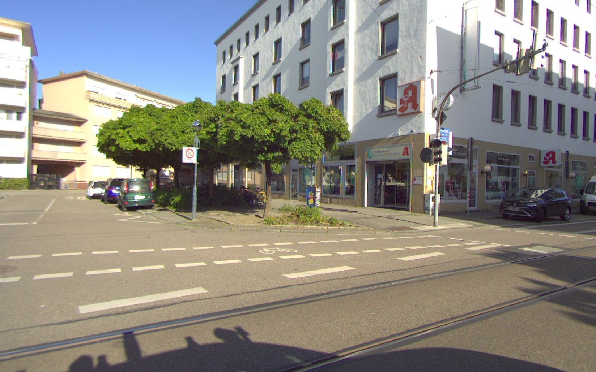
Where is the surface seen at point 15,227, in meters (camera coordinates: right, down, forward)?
(-8.63, 1.22, 10.63)

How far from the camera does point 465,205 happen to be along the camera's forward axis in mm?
17686

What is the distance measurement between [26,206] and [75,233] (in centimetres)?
1199

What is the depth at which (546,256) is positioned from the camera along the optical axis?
786 cm

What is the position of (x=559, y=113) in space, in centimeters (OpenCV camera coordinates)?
(1921, -509, 2667)

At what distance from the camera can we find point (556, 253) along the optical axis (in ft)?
27.4

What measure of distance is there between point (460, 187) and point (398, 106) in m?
6.10

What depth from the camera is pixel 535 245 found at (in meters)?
9.56

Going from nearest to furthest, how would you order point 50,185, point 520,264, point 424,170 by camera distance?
point 520,264 → point 424,170 → point 50,185

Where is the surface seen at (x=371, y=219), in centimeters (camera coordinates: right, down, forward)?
(291, 127, 1416)

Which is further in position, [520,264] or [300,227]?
[300,227]

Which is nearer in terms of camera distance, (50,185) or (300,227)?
(300,227)

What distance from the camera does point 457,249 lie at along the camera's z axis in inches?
337

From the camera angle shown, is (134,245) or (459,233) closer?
(134,245)

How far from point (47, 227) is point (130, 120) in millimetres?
12765

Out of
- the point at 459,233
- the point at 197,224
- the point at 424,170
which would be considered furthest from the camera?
the point at 424,170

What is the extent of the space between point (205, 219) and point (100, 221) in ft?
12.4

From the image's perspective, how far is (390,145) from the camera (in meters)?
19.8

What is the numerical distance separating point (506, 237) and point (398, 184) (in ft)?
42.8

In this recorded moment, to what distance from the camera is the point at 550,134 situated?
25.8 metres

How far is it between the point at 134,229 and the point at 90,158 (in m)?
45.3

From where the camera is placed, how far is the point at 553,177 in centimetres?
2682

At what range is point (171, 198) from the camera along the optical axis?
65.0 feet
